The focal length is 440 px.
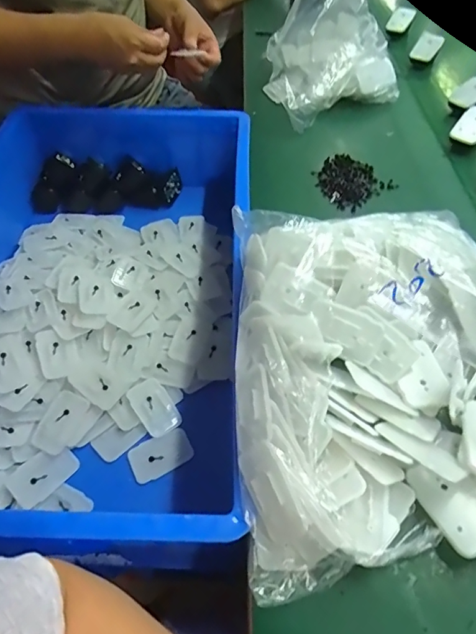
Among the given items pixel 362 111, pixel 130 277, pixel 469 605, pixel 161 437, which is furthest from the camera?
pixel 362 111

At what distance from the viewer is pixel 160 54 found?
643 millimetres

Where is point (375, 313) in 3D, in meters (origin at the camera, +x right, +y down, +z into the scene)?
(0.127, -0.003, 0.410)

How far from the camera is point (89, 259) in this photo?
63.9 centimetres

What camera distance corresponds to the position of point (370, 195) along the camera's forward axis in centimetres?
57.9

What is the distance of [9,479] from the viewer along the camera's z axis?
18.26 inches

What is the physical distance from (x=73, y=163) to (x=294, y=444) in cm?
61.4

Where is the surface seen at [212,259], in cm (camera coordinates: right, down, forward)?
(-3.9, -8.9, 66.7)

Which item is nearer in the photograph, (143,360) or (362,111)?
(143,360)

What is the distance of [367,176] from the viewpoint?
1.960ft

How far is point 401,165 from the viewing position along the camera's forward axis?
2.081 ft

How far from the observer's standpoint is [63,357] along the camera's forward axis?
53.6cm

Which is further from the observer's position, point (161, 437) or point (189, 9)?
point (189, 9)

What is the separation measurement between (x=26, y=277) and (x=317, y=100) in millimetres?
496

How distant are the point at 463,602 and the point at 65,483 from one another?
383 mm

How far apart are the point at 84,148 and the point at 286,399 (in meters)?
0.59

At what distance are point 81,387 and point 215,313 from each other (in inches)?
7.86

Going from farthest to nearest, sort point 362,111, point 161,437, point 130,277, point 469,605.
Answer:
point 362,111 > point 130,277 > point 161,437 > point 469,605

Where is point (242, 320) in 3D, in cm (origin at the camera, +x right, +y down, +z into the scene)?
(0.4, 0.3, 41.8)

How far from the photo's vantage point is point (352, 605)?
0.32 metres

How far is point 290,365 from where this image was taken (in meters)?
0.38

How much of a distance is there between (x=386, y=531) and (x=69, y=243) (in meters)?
0.57
